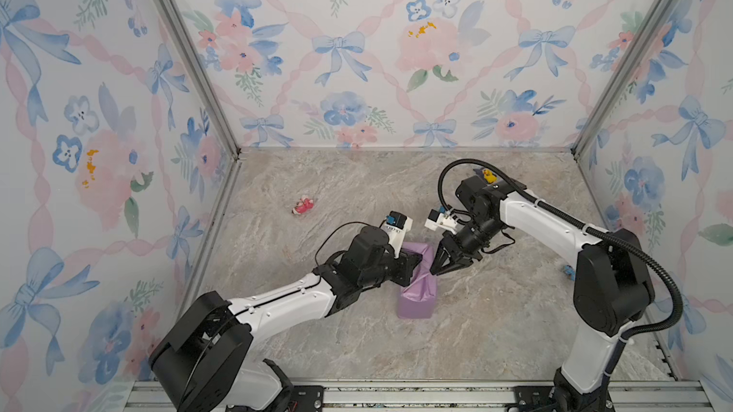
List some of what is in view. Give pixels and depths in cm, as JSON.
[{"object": "red pink toy figure", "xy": [304, 204], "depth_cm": 106.2}, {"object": "aluminium base rail frame", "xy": [677, 407], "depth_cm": 77.4}]
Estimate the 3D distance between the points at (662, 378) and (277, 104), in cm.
123.1
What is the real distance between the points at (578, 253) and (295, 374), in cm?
64.4
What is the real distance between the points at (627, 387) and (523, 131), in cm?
78.0
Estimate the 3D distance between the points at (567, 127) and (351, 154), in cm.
74.6
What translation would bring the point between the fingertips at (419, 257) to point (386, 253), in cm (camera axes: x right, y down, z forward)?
-7.6, -2.3, -7.5
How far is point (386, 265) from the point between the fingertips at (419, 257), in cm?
13.4
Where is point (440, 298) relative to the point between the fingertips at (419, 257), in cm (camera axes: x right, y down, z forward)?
6.0, 11.9, 7.8
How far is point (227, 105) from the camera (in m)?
1.138
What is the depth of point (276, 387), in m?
0.628
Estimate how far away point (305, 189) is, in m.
1.137
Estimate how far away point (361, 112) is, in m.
1.180
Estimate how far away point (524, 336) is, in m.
0.856
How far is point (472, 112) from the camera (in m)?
1.181
